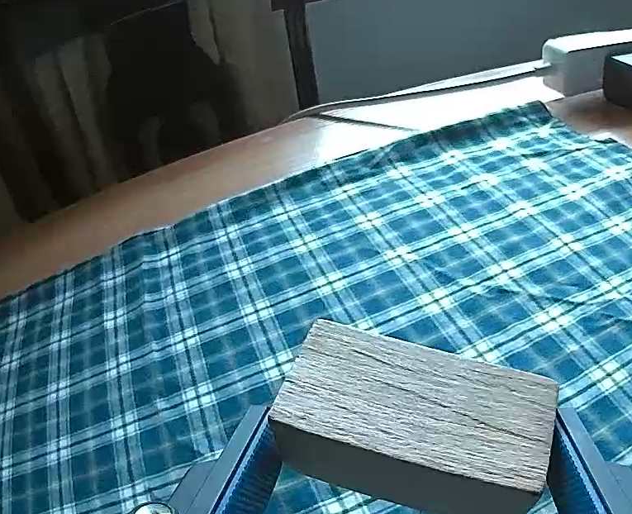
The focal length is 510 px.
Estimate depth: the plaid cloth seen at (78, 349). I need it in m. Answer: The plaid cloth seen at (78, 349) sits about 0.258 metres away.
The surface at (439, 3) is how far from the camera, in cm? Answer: Depth: 65.8 centimetres.
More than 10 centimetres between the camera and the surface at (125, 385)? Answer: Yes
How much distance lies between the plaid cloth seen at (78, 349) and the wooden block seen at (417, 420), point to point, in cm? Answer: Roughly 22.1 centimetres in a straight line.
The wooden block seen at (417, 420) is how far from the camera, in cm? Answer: Its depth is about 9.9 centimetres.
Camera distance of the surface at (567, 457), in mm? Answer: 86 millimetres, roughly.
